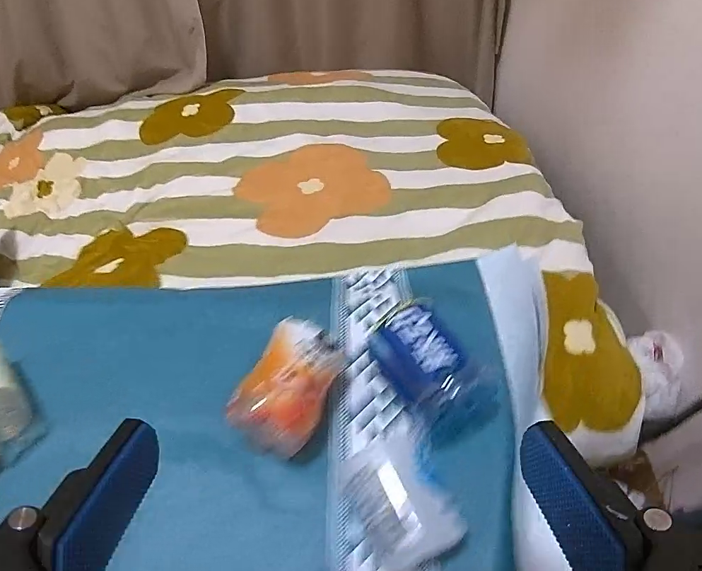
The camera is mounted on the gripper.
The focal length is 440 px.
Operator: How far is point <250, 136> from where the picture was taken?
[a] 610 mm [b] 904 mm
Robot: [b] 904 mm
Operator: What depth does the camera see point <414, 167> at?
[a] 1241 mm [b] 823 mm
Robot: [b] 823 mm
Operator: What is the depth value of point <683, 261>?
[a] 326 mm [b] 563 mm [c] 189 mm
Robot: [b] 563 mm
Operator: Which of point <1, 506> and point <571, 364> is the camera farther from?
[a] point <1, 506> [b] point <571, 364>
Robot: [b] point <571, 364>
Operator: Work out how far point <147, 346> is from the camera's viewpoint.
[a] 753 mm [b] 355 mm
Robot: [b] 355 mm
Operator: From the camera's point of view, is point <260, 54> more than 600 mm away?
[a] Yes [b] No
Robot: [a] Yes
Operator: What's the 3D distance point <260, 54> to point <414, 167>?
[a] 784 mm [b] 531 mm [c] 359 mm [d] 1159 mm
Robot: [a] 784 mm
